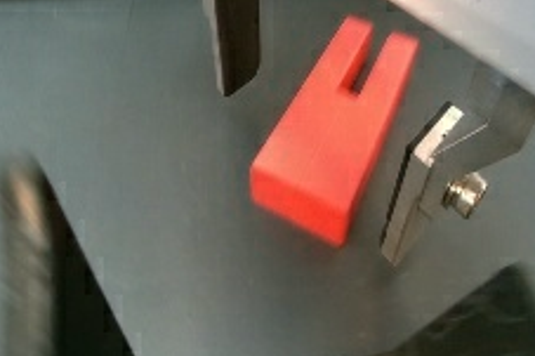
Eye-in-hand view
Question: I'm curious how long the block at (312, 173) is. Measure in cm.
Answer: It comes to about 10.0 cm.

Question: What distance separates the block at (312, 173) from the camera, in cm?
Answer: Estimated at 13.8 cm.

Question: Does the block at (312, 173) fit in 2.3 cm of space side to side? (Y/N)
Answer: N.

